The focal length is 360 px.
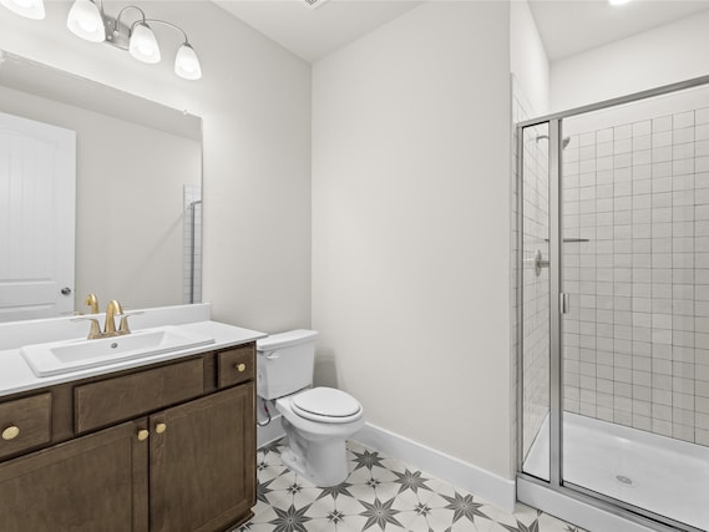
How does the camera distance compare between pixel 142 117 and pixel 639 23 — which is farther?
pixel 639 23

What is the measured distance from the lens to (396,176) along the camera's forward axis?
6.95 feet

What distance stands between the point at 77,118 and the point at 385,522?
2.23 metres

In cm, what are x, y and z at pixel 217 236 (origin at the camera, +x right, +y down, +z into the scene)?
(-78, -17, 205)

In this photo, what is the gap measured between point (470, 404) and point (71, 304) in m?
1.90

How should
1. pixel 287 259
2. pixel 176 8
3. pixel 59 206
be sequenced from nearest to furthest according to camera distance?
pixel 59 206 → pixel 176 8 → pixel 287 259

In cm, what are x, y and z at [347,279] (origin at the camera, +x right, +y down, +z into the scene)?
(-5, 9, 240)

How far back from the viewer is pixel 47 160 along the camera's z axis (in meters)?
1.49

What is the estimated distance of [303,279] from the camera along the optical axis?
2554mm

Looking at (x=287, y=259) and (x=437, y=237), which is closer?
(x=437, y=237)

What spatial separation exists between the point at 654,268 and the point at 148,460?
2519 mm

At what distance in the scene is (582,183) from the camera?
1980 millimetres

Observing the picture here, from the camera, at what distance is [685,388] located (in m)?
1.89

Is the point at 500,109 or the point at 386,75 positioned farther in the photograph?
the point at 386,75

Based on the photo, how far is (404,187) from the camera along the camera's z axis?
2.08 m

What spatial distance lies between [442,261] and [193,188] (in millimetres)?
1404

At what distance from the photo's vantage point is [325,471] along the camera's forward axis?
73.2 inches

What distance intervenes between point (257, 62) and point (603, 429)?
304 cm

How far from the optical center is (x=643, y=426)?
196cm

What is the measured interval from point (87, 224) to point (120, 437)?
36.9 inches

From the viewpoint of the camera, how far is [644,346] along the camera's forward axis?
199 centimetres

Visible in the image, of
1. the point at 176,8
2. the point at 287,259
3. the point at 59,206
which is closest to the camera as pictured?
the point at 59,206

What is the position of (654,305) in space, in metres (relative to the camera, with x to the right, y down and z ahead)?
(1.67, 0.22, 1.94)
